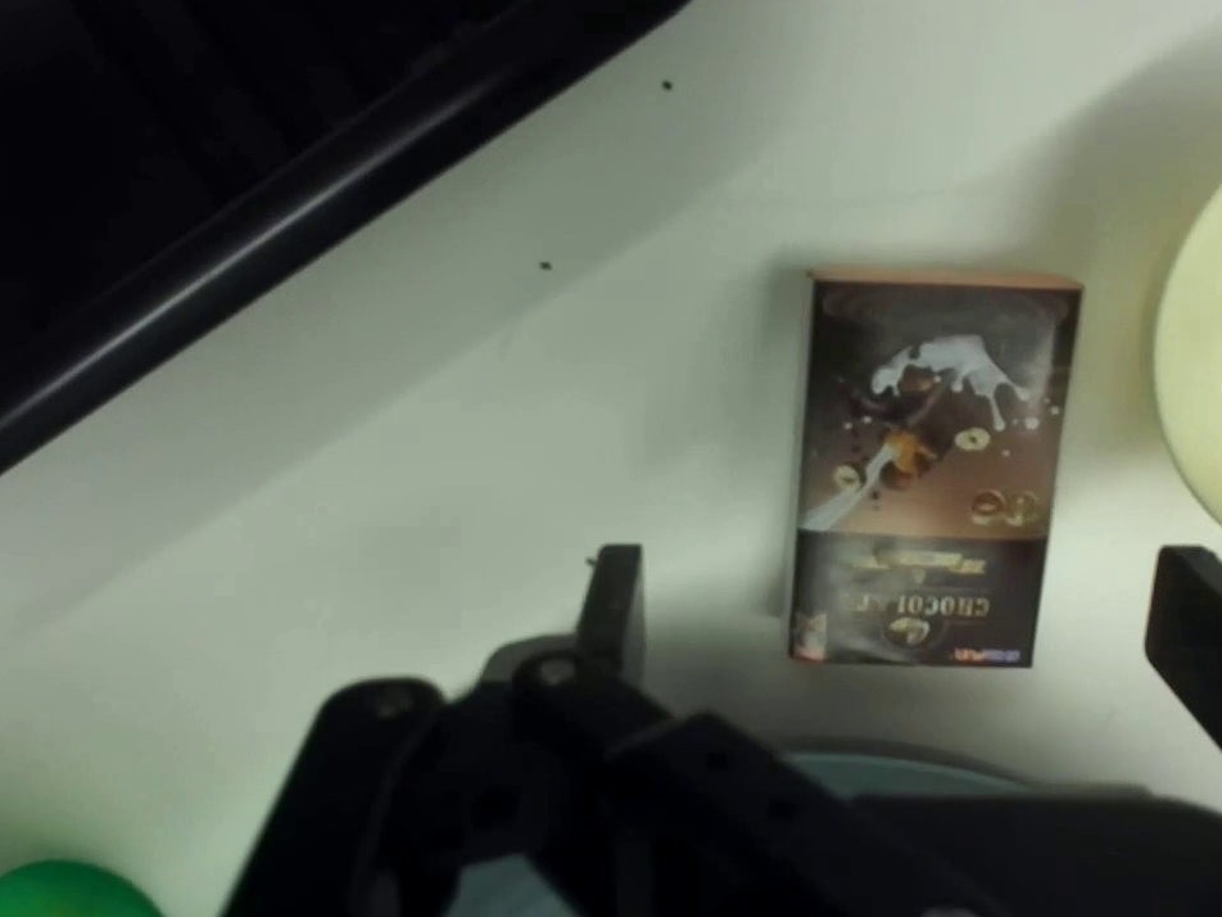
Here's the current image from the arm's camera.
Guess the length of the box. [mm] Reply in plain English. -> The estimated length of the box is 72 mm.
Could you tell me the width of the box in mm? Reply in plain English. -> A grasp on the box requires a jaw opening of about 45 mm.
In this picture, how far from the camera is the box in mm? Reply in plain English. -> The camera's distance to the box comes out to 163 mm.
